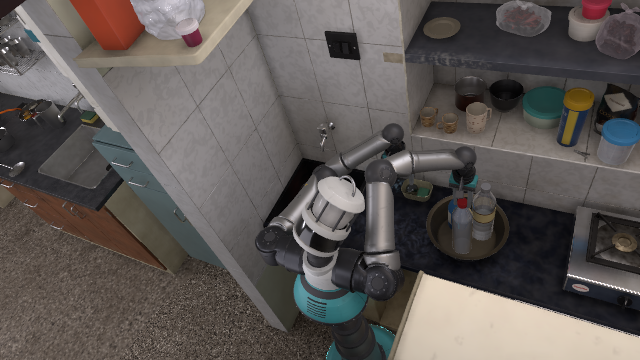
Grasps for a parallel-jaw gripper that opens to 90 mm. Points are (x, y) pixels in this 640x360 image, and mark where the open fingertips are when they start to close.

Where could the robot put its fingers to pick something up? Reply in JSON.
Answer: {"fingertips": [[176, 42], [206, 30]]}

